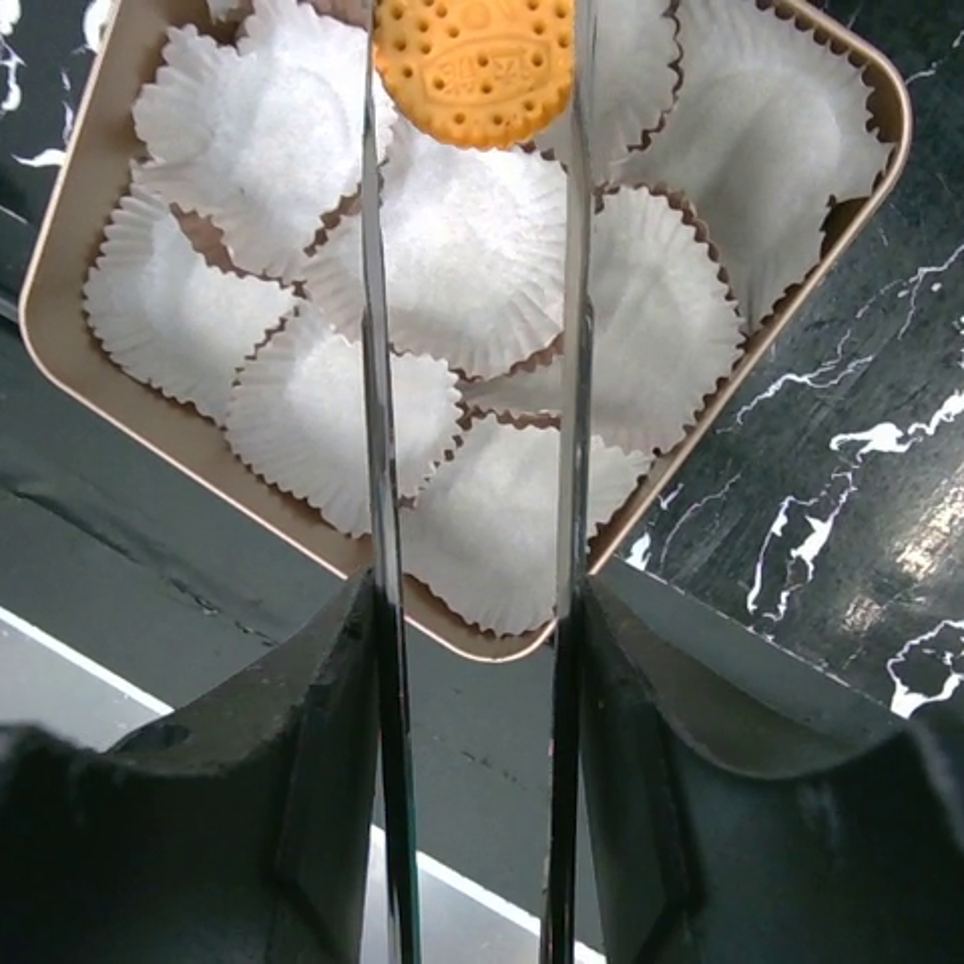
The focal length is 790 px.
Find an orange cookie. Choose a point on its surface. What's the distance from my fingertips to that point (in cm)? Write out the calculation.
Where the fingertips would meet: pixel (482, 593), depth ≈ 14.9 cm
Orange cookie: pixel (476, 71), depth ≈ 15.3 cm
Forward = object depth − fingertip depth = 15.3 − 14.9 = 0.4 cm
Right of the fingertips ≈ -0.1 cm
Down from the fingertips ≈ -10.1 cm
Straight-line distance = √(forward² + right² + down²) = √(0.4² + (-0.1)² + (-10.1)²) = 10.1 cm
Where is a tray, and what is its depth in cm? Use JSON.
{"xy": [67, 352], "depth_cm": 24.2}
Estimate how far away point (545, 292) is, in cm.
23.2
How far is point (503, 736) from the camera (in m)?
0.306
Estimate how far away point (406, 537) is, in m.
0.258
